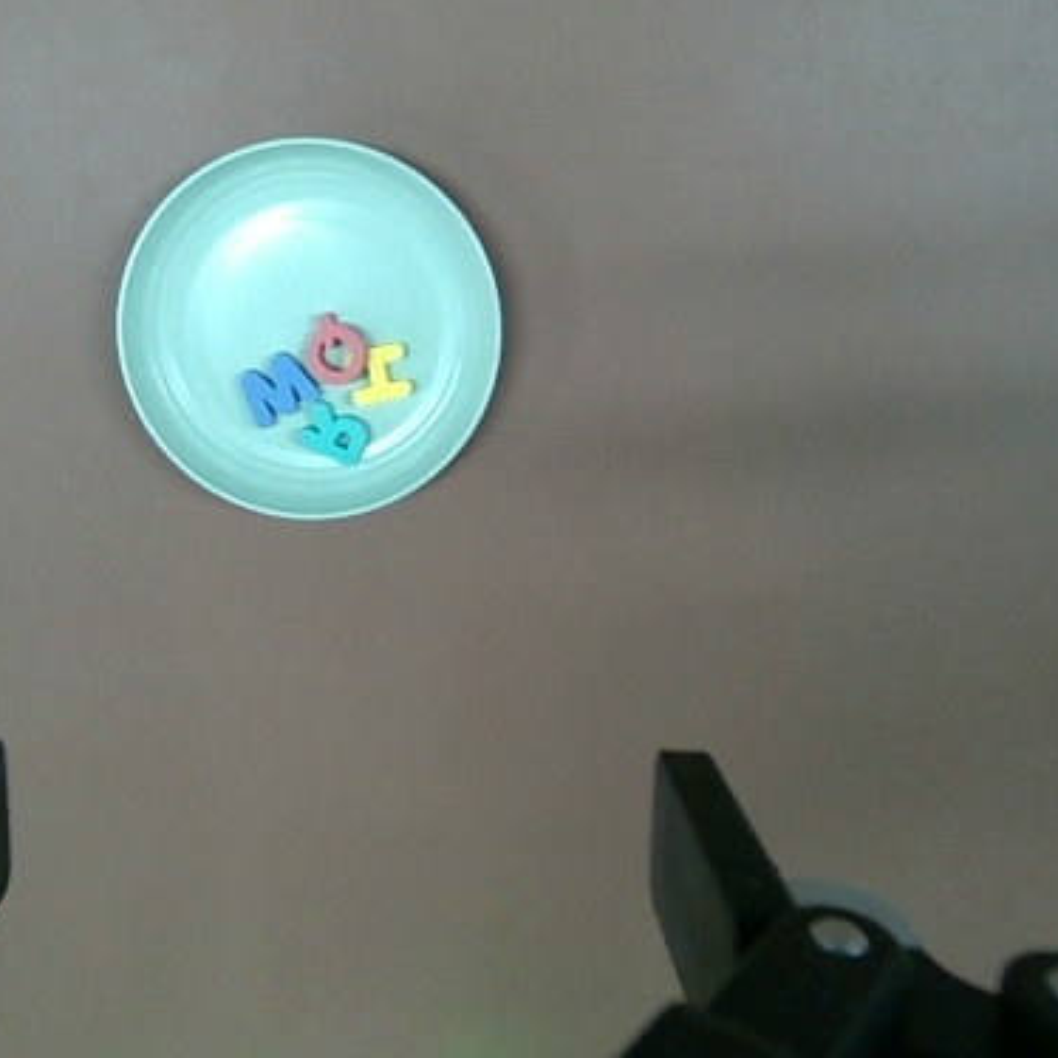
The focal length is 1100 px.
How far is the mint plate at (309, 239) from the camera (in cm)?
56.9
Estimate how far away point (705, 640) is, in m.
0.62
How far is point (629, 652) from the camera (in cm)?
62.2
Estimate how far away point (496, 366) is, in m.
0.57
